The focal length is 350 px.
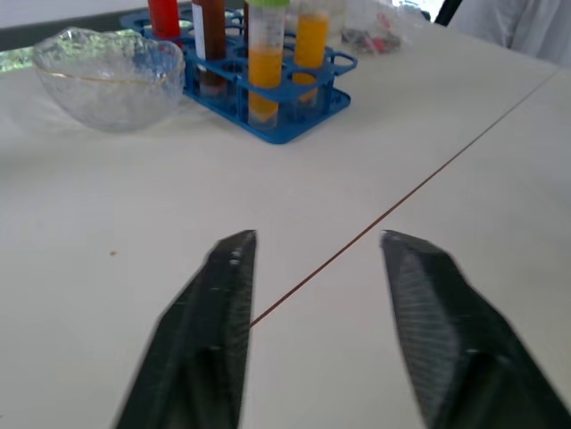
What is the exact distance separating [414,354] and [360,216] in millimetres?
188

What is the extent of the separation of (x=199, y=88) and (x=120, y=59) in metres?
0.078

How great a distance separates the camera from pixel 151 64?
1.124ft

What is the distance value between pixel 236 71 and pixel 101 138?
0.135m

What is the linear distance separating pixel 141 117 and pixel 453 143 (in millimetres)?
294

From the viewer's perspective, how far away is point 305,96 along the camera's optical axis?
341 millimetres

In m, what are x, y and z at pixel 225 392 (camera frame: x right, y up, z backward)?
(-0.011, -0.033, -0.065)

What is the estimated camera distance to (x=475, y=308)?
0.064 m

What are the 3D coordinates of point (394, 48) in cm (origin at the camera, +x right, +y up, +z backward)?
(15.6, 23.8, -50.3)

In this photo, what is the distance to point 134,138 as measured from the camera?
0.308 m

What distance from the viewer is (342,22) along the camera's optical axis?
0.449 metres

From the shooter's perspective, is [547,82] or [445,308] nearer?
[445,308]

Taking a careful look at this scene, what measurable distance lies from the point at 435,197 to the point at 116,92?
27.3 cm

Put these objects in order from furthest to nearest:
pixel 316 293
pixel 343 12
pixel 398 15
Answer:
pixel 398 15, pixel 343 12, pixel 316 293

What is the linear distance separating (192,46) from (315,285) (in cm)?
27.7

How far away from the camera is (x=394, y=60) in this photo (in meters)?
0.475

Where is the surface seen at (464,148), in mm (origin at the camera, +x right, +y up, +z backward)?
(172, 64, -338)

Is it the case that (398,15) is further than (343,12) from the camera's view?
Yes

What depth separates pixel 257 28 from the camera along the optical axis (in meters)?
0.277

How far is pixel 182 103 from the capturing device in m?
0.353

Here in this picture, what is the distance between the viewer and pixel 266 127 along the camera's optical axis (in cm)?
32.4

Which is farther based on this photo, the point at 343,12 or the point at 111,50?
the point at 343,12

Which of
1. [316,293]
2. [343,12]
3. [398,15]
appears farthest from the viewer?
[398,15]
